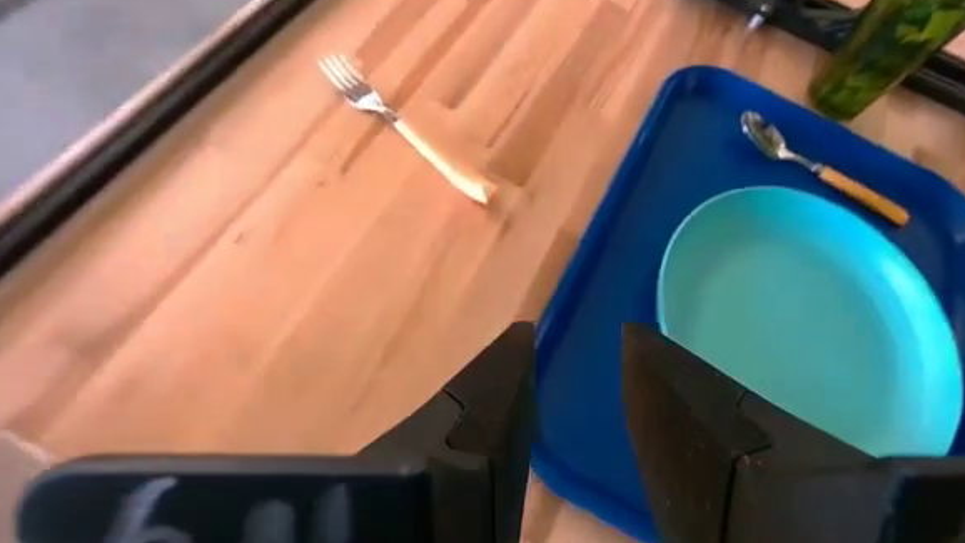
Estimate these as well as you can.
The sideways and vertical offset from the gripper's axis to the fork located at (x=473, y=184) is 0.064 m to the left and 0.047 m down.
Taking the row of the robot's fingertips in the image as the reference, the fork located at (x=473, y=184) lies above it.
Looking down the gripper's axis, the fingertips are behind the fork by 0.358 m.
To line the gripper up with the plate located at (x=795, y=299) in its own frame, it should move 0.218 m to the right and 0.144 m down.
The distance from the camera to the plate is 0.472 m.
